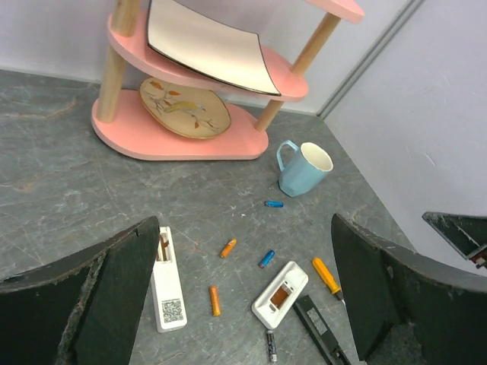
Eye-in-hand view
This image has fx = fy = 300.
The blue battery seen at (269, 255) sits 0.407 m from the gripper's fingertips.
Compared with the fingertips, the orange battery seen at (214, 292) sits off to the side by 0.048 m left.
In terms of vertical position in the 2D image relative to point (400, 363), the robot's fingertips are further up.
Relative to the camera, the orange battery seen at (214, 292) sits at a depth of 0.446 m.
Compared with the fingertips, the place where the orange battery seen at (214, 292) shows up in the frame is lower.
